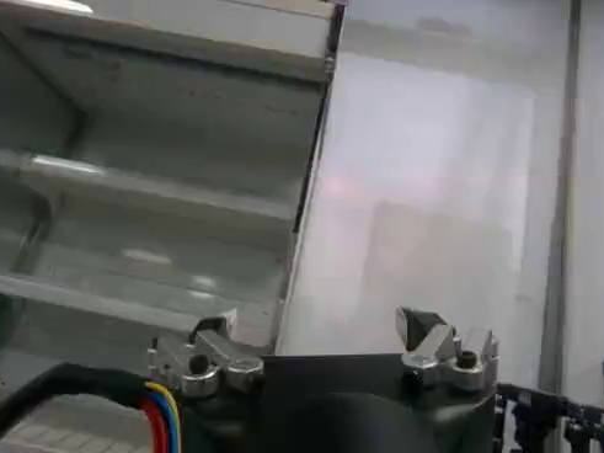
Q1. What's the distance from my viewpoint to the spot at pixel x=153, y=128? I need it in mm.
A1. 1620 millimeters

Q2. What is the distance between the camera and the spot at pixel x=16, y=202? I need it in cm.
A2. 135.2 centimeters

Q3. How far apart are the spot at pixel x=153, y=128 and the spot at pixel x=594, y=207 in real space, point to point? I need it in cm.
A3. 192.6 centimeters

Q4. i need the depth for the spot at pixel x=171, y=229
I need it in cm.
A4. 150.5 centimeters

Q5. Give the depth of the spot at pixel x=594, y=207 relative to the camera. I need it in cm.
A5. 178.2 centimeters

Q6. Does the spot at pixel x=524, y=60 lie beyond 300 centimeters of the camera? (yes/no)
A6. no

